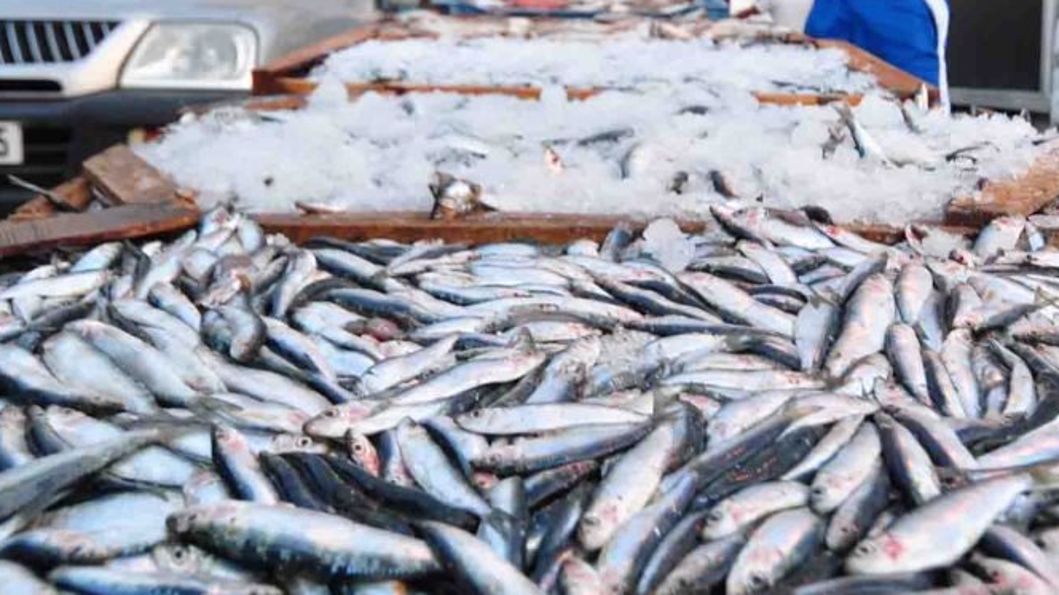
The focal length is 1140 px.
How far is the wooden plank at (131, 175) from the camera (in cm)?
286.5
